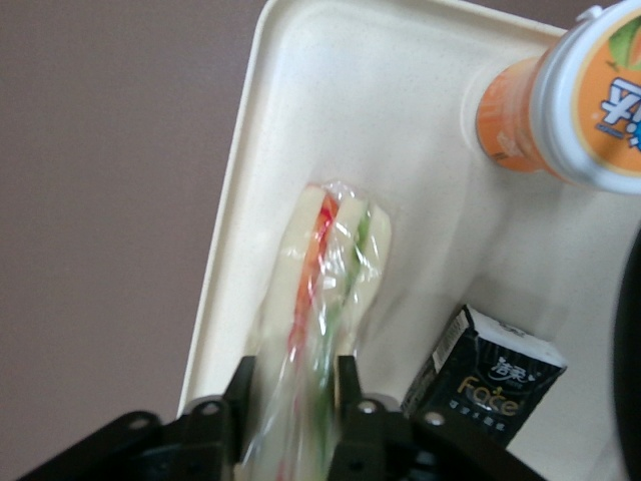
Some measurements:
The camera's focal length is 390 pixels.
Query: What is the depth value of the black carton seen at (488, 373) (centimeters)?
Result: 19
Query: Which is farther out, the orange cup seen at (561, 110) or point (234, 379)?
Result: point (234, 379)
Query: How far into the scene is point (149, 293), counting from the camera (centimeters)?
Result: 23
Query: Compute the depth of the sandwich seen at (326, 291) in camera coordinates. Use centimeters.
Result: 15
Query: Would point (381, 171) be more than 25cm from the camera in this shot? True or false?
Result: False.
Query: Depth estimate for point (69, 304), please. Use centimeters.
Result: 24
